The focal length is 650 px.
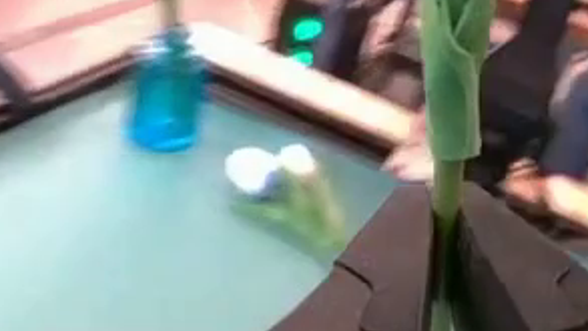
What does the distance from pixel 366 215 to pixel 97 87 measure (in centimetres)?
29.0

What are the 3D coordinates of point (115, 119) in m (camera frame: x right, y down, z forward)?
(-0.160, -0.044, 0.619)

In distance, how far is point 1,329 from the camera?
1.349ft

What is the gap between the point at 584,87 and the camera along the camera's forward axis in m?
1.98

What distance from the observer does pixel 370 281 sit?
0.233 ft

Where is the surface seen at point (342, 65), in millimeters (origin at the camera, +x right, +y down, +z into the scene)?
(154, -313, 2011)

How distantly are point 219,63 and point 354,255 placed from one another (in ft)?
2.21

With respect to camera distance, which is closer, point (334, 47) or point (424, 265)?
point (424, 265)

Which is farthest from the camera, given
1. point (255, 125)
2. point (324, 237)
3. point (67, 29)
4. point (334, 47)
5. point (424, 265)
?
point (67, 29)

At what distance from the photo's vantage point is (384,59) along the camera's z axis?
8.416ft

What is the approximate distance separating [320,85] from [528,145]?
28.5 centimetres

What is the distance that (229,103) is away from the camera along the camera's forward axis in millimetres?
689

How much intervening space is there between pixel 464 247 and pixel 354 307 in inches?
1.00

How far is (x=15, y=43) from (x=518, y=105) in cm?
234.7

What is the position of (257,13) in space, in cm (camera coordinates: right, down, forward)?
(-17.7, -78.0, 331.6)

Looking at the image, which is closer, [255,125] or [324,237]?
[324,237]

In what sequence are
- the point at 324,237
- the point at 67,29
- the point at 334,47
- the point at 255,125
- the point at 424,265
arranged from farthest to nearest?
the point at 67,29 > the point at 334,47 > the point at 255,125 > the point at 324,237 > the point at 424,265

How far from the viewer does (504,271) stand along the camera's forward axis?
7.2 centimetres

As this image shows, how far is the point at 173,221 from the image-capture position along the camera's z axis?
0.52 metres

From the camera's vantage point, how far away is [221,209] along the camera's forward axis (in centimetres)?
54.4

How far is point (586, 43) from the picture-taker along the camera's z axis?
1445mm

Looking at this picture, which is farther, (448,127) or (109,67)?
(109,67)
